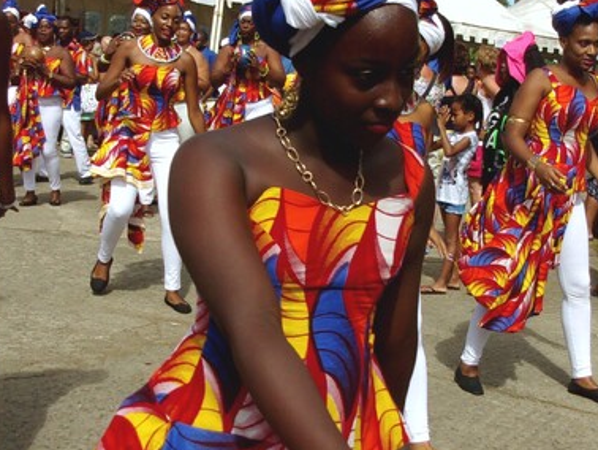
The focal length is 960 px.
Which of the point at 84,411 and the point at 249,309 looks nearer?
the point at 249,309

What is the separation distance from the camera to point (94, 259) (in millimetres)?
8002

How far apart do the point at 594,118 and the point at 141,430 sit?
13.1 ft

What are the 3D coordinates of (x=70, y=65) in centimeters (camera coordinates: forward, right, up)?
(1082, -251, 174)

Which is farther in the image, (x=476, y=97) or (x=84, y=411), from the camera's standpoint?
(x=476, y=97)

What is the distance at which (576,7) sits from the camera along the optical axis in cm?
485

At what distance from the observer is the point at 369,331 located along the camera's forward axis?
1778 millimetres

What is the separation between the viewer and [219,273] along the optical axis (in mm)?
1523

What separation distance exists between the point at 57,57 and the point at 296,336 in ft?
31.8

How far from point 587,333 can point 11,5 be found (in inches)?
362

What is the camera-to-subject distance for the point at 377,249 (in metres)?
1.73

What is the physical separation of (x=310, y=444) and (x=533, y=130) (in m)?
3.91

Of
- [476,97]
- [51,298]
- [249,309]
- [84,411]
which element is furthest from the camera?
[476,97]

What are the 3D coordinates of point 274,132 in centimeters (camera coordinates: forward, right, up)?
(173, -4, 16)

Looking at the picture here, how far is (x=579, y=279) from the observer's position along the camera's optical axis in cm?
518

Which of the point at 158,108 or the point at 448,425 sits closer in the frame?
the point at 448,425

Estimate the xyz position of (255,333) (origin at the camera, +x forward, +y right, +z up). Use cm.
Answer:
(148, -7, -17)

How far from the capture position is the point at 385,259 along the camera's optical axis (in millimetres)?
1751

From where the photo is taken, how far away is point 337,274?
1.68 meters

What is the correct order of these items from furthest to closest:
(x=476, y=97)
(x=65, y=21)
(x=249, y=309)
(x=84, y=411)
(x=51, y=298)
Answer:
(x=65, y=21), (x=476, y=97), (x=51, y=298), (x=84, y=411), (x=249, y=309)

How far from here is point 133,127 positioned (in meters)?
7.08

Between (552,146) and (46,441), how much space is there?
2.89 meters

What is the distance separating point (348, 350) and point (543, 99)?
11.7 feet
